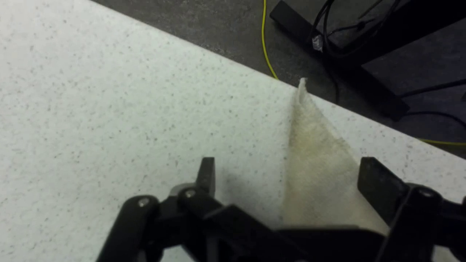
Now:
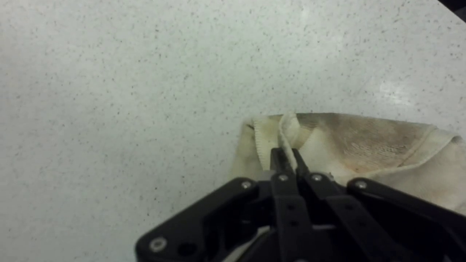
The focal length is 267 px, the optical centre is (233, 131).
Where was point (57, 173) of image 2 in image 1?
out of view
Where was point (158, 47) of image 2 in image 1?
out of view
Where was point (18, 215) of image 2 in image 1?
out of view
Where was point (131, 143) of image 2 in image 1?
out of view
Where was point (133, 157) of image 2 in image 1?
out of view
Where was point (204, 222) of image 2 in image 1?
on the gripper
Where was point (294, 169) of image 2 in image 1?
on the gripper
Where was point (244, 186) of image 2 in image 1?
on the gripper
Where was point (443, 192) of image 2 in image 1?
out of view
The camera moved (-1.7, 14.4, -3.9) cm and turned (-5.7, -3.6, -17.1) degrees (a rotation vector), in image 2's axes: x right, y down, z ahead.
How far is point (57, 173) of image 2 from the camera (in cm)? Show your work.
In image 1: out of view, so can't triangulate
Depth ~ 27.0 cm
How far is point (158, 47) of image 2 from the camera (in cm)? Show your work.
In image 1: out of view, so can't triangulate
Depth ~ 24.2 cm
